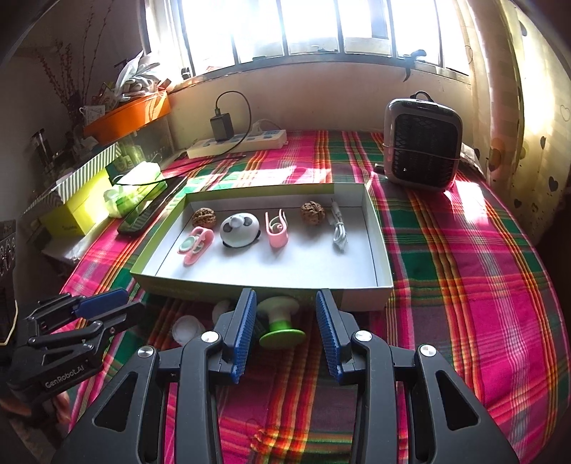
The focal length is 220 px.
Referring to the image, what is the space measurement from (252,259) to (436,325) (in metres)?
0.191

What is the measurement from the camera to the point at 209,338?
7.7cm

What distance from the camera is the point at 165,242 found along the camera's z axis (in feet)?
0.803

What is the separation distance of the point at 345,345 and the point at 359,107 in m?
0.576

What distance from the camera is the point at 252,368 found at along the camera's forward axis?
0.146 m

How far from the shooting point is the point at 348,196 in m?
0.256

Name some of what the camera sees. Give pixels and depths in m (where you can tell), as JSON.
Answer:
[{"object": "shallow open box", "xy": [357, 297], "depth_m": 0.153}, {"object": "white cable", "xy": [339, 232]}, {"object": "small heater", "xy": [421, 143], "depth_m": 0.233}, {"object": "panda-shaped gadget", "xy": [240, 230], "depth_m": 0.239}]

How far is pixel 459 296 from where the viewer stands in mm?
156

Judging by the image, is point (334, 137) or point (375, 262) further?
point (334, 137)

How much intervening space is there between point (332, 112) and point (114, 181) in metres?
0.557

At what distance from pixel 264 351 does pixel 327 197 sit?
0.614ft

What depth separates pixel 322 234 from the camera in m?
0.240

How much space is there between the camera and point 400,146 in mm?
253

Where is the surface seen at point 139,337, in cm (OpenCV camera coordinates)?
(-14.6, 9.9, 17.0)

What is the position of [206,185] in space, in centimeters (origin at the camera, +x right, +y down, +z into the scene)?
(-14.2, -10.0, 37.6)

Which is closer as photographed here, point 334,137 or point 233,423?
point 233,423

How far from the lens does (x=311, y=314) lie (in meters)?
0.176

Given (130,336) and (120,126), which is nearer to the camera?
(130,336)
